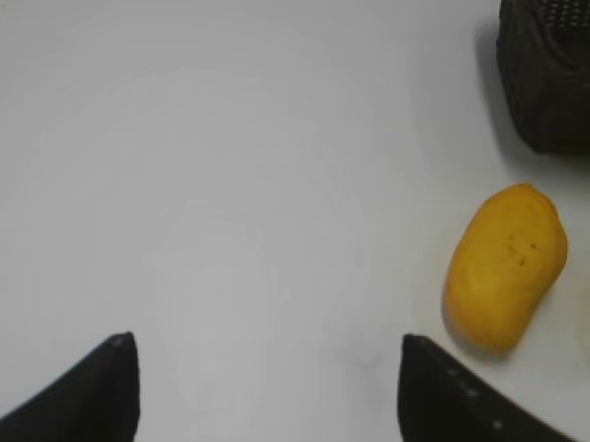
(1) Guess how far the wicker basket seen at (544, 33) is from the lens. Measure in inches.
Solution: 14.8 inches.
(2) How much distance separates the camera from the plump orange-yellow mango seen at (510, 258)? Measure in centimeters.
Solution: 33.7 centimeters.
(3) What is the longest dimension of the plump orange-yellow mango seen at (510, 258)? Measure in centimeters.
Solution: 11.7 centimeters.
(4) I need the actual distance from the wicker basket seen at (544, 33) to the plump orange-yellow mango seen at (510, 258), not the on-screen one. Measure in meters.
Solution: 0.172 meters.
